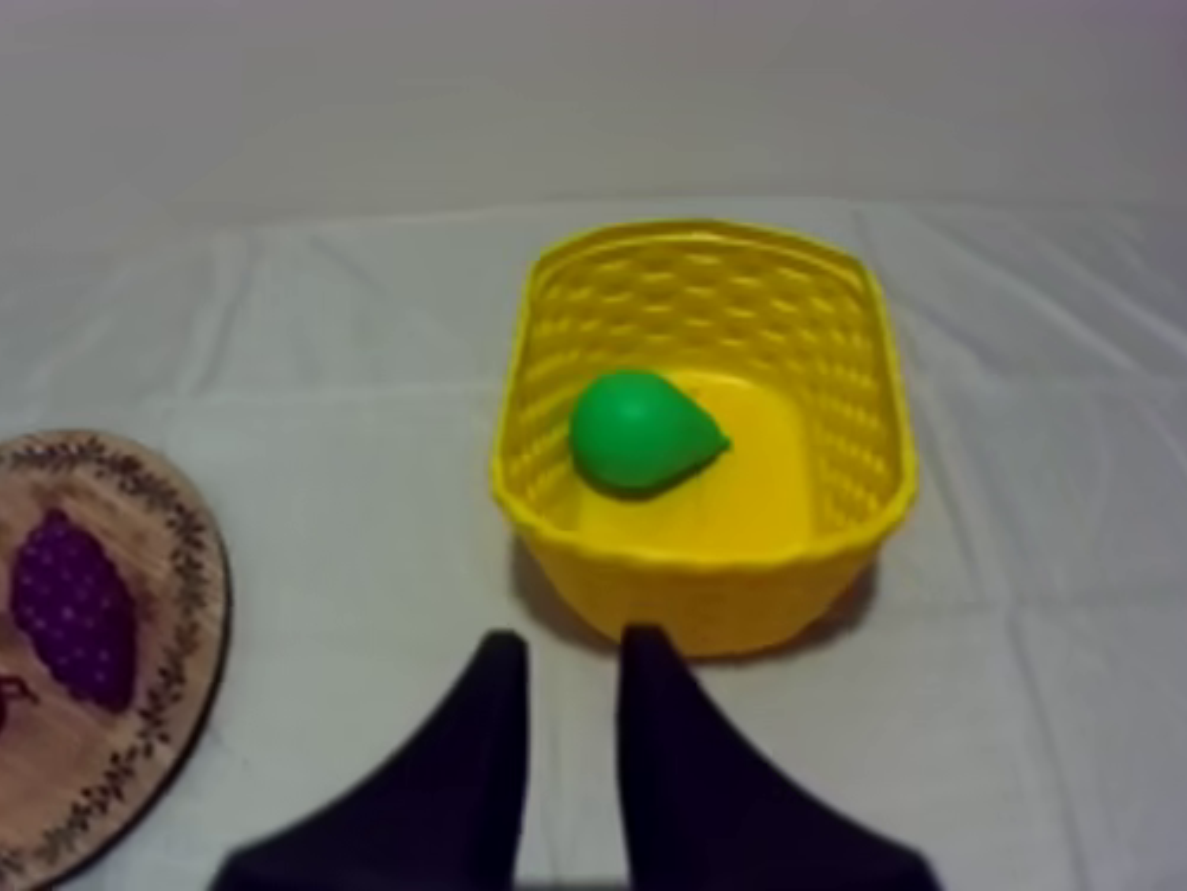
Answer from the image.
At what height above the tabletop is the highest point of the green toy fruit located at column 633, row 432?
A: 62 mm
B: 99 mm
A
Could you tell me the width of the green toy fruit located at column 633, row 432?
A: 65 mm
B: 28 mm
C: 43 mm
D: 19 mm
A
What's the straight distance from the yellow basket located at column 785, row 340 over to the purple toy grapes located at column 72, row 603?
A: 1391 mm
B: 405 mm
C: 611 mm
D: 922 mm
B
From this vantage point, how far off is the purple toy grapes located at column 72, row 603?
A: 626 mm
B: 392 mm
B
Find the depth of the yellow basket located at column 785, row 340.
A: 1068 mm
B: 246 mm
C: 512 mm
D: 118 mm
C
